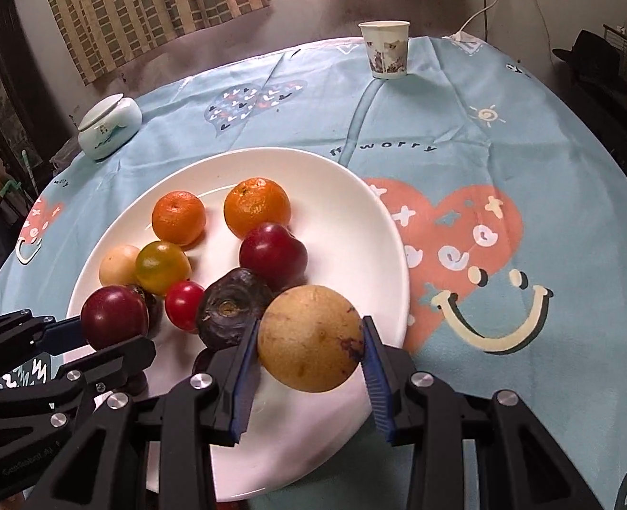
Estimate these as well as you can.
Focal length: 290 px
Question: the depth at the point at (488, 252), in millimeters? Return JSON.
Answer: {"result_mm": 170}

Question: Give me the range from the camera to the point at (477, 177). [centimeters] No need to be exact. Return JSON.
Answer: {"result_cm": 21}

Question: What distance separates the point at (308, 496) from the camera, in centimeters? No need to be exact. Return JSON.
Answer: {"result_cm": 11}

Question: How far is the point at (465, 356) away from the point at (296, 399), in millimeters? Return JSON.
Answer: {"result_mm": 95}

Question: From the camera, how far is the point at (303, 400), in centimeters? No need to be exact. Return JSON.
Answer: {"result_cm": 14}

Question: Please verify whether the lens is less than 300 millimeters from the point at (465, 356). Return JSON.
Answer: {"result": true}

